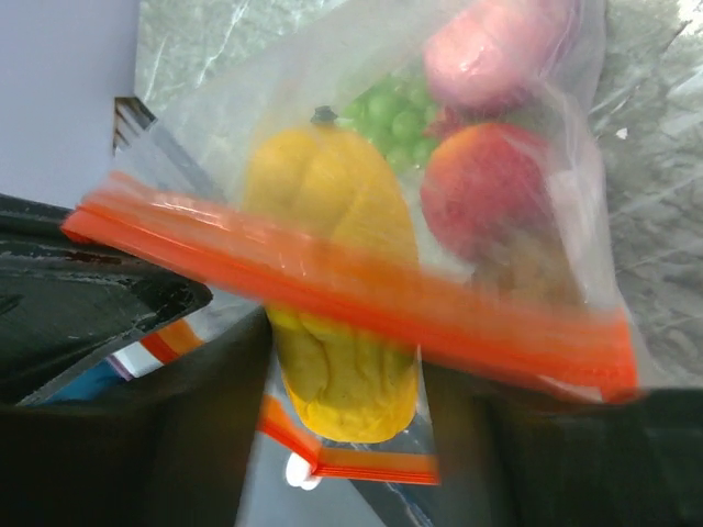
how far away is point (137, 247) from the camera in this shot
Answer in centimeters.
8.5
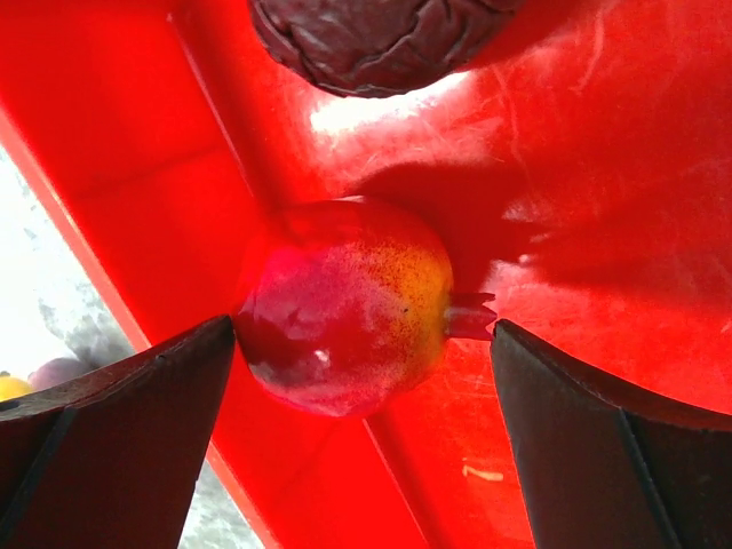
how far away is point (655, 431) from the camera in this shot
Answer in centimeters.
6.0
